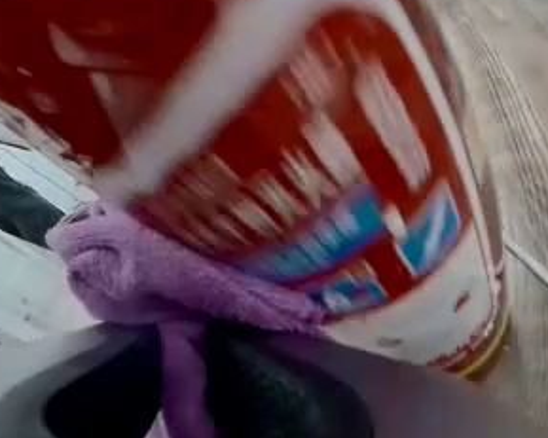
* **est. distance the spot at pixel (270, 346) to the spot at pixel (179, 268) (cm):** 3.8
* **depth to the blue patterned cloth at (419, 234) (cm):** not visible
* **the spot at pixel (177, 340)–the spot at pixel (103, 256) distance (cm):** 3.9
* **bunched purple cloth position in the image:** (169, 273)
